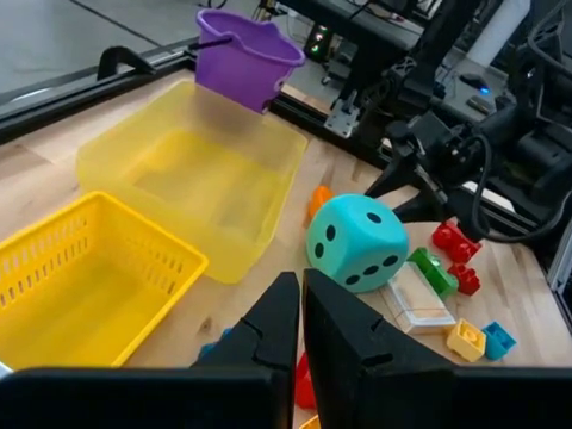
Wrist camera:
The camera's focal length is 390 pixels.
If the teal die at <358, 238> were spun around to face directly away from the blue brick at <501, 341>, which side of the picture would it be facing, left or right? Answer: left
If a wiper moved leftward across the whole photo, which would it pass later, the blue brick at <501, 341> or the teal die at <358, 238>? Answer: the teal die
